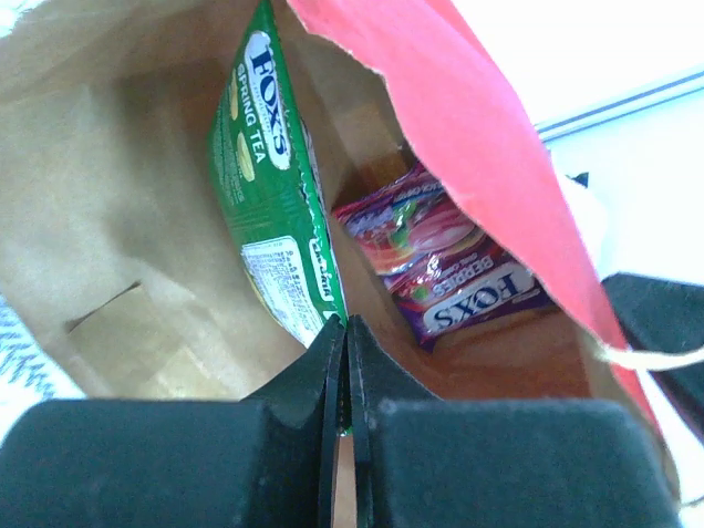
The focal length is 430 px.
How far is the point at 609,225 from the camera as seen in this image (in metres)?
0.672

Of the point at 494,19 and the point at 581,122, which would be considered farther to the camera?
the point at 581,122

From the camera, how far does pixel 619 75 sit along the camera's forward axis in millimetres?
610

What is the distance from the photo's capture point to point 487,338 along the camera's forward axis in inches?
14.36

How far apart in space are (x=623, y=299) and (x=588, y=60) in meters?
0.562

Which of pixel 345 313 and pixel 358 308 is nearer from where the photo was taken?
pixel 345 313

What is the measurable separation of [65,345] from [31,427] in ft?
0.638

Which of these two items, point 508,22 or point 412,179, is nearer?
point 412,179

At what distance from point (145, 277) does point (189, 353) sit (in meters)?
0.048

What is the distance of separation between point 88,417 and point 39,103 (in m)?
0.229

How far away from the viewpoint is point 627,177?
666 millimetres

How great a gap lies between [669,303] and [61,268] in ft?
0.814

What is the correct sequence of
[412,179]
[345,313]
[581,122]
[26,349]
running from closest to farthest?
1. [345,313]
2. [26,349]
3. [412,179]
4. [581,122]

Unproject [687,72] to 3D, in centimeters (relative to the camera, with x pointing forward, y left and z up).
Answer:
(60.6, -47.9, 27.3)

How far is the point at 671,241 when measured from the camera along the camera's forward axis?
61.3cm

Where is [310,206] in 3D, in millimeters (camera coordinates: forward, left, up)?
(130, 12, 17)

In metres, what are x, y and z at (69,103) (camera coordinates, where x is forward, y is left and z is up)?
(0.212, 0.140, 0.079)

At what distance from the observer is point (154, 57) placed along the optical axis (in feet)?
0.803

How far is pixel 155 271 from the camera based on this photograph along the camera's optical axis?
0.753ft

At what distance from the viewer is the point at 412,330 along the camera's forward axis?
1.263ft

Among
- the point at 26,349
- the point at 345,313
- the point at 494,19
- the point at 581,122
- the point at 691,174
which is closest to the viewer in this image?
the point at 345,313

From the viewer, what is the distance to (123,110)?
23.1cm
